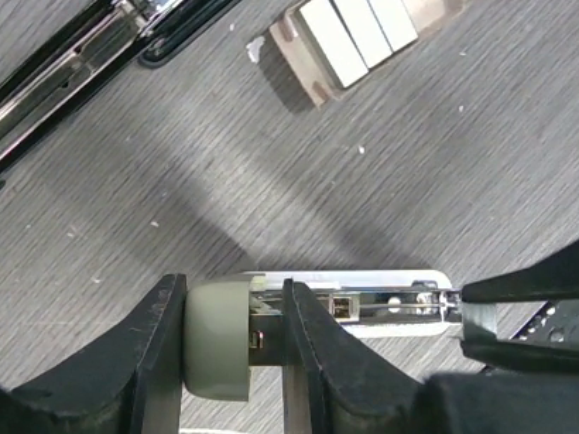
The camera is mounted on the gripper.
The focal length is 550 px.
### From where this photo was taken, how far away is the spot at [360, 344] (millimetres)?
approximately 98 mm

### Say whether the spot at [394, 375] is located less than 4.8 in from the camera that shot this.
yes

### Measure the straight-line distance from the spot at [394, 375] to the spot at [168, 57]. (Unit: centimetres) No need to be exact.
approximately 17 cm

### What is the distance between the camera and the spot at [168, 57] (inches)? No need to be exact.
approximately 8 in

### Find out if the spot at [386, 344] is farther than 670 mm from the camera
no

